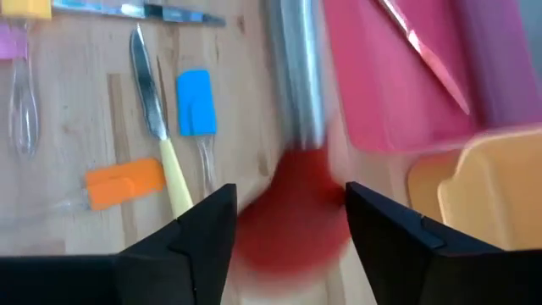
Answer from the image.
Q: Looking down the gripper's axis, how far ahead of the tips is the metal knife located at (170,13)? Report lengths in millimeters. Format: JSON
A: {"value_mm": 189}
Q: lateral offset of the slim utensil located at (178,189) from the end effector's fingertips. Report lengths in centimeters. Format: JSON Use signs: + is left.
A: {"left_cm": 8.9}
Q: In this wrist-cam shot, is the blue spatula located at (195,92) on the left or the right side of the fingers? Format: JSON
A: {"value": "left"}
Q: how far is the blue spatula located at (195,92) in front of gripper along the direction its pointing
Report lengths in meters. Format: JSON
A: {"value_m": 0.157}
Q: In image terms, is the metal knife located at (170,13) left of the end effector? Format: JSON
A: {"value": true}
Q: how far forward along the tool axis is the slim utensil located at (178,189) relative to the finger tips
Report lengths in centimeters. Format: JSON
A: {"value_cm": 11.3}
